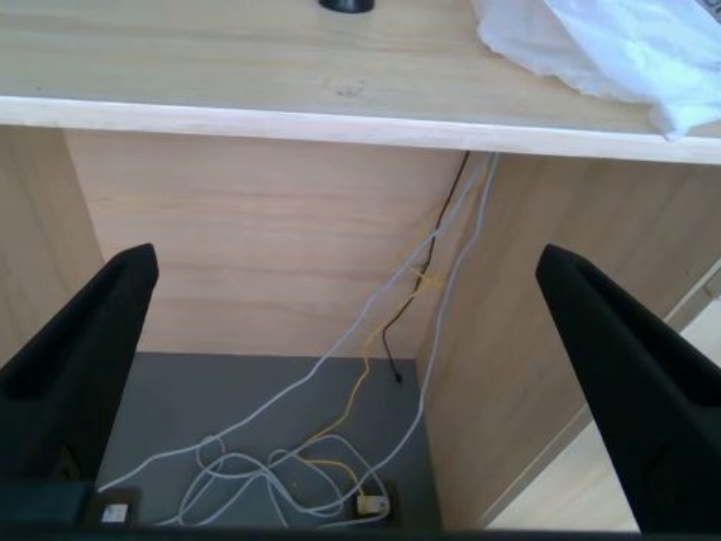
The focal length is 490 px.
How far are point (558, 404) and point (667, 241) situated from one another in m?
0.27

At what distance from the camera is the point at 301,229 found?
102.0 cm

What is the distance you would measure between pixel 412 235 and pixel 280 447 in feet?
1.88

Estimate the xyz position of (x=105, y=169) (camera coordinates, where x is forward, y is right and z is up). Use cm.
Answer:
(88.6, -45.9, 18.3)

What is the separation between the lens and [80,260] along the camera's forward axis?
3.022 feet

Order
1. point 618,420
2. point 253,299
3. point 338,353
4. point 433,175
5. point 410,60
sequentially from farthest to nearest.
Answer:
1. point 338,353
2. point 253,299
3. point 433,175
4. point 410,60
5. point 618,420

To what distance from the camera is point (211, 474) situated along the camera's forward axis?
3.601ft

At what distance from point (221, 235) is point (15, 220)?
381 mm

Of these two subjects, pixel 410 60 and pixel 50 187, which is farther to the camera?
pixel 50 187

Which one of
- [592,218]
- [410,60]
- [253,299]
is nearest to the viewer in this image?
[410,60]

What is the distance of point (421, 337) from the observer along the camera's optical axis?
1290 millimetres

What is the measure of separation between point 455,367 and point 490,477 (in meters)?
0.23

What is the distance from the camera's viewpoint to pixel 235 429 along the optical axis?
3.847 ft

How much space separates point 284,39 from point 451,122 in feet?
0.54

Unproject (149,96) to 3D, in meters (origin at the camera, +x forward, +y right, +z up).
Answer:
(0.313, -0.133, 0.109)

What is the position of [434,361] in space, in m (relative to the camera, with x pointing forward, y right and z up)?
(1.190, 0.171, -0.213)

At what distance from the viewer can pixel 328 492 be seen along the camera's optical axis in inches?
43.65

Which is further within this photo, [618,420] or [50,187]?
[50,187]

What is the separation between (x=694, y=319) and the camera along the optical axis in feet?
1.64

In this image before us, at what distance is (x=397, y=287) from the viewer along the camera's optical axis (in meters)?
1.16

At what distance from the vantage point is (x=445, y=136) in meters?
0.33

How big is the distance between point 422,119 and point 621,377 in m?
0.25

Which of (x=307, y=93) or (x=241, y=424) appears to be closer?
(x=307, y=93)
